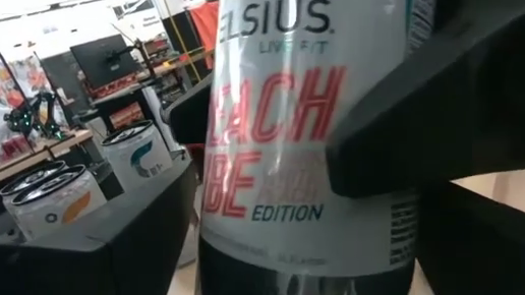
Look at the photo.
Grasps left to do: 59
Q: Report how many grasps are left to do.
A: There are 59 grasps left to do.
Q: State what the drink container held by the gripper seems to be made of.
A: It seems to be made of metal, likely aluminum.
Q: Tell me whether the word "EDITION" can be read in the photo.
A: Yes, the word "EDITION" can be read.
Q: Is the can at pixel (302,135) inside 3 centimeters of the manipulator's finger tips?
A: no
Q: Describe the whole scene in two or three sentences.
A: A black gripper is closed around a white Celsius drink can with red lettering in the foreground. More white cans stand to the left. Behind them is a cluttered workspace with a dark monitor and workbenches.
